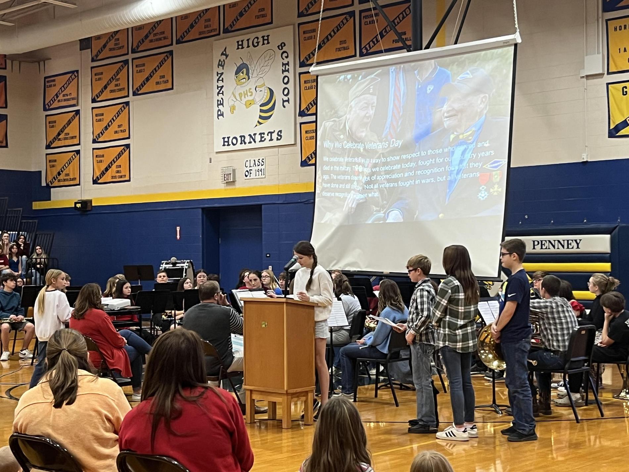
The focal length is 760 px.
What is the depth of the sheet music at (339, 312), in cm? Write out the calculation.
Endpoints: (335, 298), (344, 326)
Actual size ≈ 30.4 cm
Size in pixels = √((344 - 335)² + (326 - 298)²) = 29 px
Distance = focal length · actual size / size in pixels = 760 · 30.4 / 29 = 796.7 cm
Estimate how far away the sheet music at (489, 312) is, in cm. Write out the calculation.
Endpoints: (488, 300), (488, 325)
Actual size ≈ 21.5 cm
Size in pixels = 325 - 300 = 25 px
Distance = focal length · actual size / size in pixels = 760 · 21.5 / 25 = 653.6 cm
